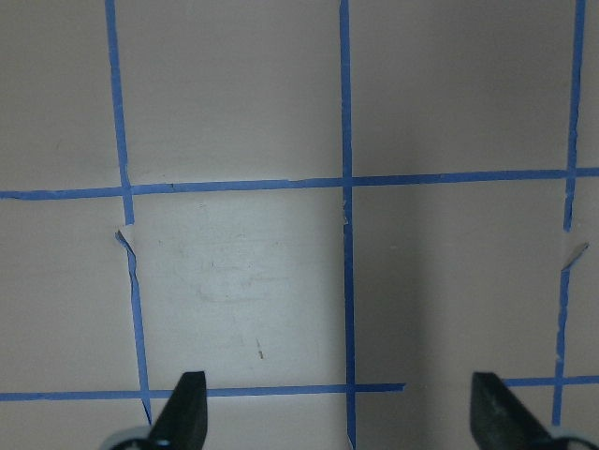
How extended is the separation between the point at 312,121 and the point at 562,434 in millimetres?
469

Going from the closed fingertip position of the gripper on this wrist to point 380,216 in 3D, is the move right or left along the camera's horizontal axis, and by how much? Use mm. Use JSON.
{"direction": "right", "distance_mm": 74}

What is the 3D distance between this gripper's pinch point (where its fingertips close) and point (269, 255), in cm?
32.9

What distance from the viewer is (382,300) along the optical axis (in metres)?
0.491

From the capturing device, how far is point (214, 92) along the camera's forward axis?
45.8 cm

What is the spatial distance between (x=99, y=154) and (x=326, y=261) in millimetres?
273

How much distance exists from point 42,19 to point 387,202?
0.411 m

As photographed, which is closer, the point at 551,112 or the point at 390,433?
the point at 551,112

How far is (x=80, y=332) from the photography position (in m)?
0.500

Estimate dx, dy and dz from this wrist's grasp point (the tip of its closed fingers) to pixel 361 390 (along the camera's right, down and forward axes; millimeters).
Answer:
(57, 134, 347)

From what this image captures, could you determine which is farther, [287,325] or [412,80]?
[287,325]

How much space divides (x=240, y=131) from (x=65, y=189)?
20.3 centimetres

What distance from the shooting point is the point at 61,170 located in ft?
1.549

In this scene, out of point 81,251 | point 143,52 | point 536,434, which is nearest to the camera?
point 536,434

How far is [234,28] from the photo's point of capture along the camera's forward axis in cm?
44.8

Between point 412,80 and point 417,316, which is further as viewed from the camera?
point 417,316

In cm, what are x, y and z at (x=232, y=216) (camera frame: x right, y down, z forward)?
(-7.7, -1.2, 47.8)

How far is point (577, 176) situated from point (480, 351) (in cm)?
22.0

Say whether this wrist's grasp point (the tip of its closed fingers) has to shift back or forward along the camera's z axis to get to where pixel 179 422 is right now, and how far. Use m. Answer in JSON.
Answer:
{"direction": "back", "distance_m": 0.045}

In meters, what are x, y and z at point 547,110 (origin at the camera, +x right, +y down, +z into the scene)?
(0.259, -0.123, 0.457)

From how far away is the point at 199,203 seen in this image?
476 mm

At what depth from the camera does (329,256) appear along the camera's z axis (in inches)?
19.05

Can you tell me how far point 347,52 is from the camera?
0.451 m

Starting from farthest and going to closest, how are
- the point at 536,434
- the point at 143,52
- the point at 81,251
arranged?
the point at 81,251 → the point at 143,52 → the point at 536,434

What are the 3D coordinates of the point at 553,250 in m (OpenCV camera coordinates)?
(0.278, 0.027, 0.480)

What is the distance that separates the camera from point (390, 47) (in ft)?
1.476

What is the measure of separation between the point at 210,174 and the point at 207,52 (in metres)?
0.126
